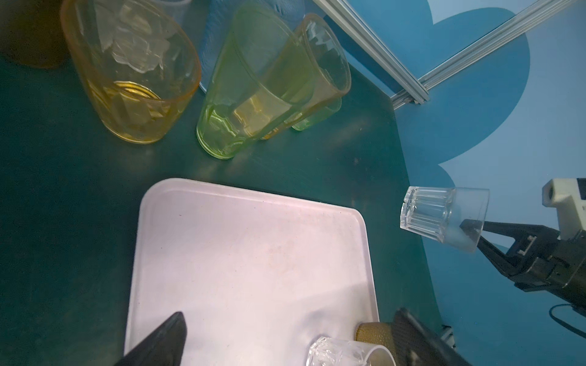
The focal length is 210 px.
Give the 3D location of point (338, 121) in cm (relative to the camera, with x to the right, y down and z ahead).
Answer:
(11.4, -16.9, 46.8)

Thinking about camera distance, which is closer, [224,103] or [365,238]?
[224,103]

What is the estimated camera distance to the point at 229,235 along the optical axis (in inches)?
9.76

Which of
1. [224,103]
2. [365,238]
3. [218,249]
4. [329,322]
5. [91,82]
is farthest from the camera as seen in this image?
[365,238]

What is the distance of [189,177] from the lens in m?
0.24

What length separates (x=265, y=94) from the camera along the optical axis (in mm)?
159

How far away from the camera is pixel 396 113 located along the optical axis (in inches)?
29.07

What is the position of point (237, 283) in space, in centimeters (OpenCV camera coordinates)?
(-6.0, 9.0, 24.2)

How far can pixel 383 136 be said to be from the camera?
611 millimetres

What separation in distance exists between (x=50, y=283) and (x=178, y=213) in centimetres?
10.0

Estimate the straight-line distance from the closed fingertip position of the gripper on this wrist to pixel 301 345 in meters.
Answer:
0.23

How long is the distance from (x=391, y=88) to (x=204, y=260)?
0.77 meters

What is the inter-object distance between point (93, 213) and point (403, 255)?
1.926 ft

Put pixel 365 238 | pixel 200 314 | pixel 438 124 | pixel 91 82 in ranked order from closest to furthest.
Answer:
pixel 91 82, pixel 200 314, pixel 365 238, pixel 438 124

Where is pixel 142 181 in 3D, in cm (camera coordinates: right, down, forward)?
(-14.8, -1.8, 20.6)

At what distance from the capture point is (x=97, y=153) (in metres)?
0.19

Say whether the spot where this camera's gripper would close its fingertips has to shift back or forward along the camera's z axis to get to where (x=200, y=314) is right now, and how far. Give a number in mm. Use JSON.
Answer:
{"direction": "forward", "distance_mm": 117}

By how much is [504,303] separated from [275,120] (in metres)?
0.72

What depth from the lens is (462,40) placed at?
57.5 centimetres

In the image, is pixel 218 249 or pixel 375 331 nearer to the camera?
pixel 218 249

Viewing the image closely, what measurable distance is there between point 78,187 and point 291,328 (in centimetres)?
27.0

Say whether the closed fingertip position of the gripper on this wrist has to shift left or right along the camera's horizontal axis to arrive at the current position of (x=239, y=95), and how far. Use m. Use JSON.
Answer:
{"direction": "left", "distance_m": 0.040}

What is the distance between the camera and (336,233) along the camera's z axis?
37.2cm

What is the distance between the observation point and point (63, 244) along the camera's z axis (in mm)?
164

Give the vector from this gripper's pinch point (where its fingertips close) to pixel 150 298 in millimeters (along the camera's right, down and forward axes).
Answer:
(-126, 32, 94)

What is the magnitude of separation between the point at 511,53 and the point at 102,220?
91.5cm

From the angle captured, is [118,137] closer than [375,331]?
Yes
